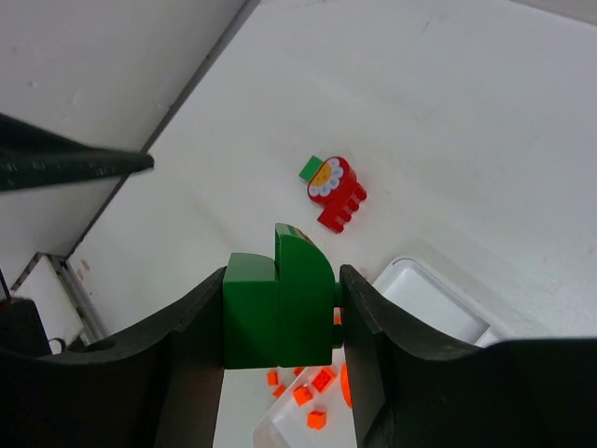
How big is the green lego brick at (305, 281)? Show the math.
True span ≈ 4.5 cm
Edge pixels: (304, 235), (308, 365)
Span in the image = √((308 - 304)² + (365 - 235)²) = 130 px
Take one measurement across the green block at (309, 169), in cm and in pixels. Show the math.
True span ≈ 3.1 cm
Edge pixels: (303, 179), (317, 159)
Span in the image = √((317 - 303)² + (179 - 159)²) = 24 px
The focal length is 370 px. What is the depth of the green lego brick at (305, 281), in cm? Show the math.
Distance from the camera = focal length · true span / span in the image = 370 · 4.5 / 130 = 12.8 cm
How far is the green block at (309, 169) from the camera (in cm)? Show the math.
Distance from the camera = focal length · true span / span in the image = 370 · 3.1 / 24 = 47.8 cm
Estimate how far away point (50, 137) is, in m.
0.14
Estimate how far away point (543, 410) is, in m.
0.03
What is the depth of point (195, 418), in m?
0.09
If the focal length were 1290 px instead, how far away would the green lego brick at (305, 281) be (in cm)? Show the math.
Distance from the camera = focal length · true span / span in the image = 1290 · 4.5 / 130 = 44.7 cm
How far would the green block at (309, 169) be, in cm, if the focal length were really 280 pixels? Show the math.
Distance from the camera = focal length · true span / span in the image = 280 · 3.1 / 24 = 36.2 cm
